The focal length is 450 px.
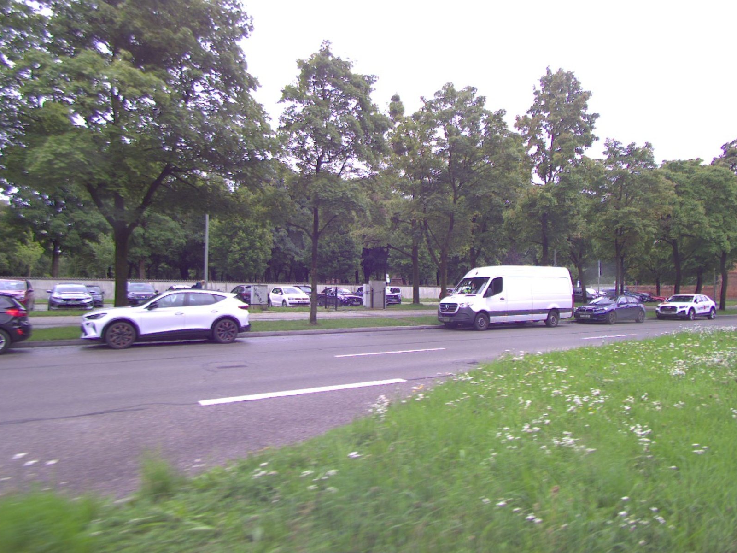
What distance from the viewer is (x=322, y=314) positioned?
19597 mm

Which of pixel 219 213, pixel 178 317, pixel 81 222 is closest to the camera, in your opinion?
pixel 178 317

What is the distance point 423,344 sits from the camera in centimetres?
1204

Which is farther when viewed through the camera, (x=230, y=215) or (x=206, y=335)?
(x=230, y=215)

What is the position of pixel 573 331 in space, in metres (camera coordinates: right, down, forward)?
(7.09, 1.83, 15.82)

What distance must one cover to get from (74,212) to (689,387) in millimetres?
51105

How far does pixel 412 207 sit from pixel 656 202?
50.4 ft

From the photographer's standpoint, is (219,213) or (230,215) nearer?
(219,213)

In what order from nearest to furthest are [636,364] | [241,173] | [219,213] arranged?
1. [636,364]
2. [241,173]
3. [219,213]

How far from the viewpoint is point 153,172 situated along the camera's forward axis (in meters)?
16.1

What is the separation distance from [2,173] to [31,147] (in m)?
1.89

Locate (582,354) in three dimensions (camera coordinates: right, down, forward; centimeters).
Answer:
(377, 132, 807)

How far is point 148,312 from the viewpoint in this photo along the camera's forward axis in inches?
466

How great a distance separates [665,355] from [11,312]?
13.6 metres

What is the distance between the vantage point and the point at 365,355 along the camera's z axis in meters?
9.89

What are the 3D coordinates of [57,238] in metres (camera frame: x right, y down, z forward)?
(-30.42, -3.51, 43.76)

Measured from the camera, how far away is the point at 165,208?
1509 centimetres

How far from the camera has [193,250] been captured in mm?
70551

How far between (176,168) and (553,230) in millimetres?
18610

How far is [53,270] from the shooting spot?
151ft

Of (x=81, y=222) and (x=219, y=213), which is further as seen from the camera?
(x=81, y=222)

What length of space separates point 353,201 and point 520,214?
1322 centimetres

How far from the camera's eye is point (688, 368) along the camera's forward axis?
6478 mm
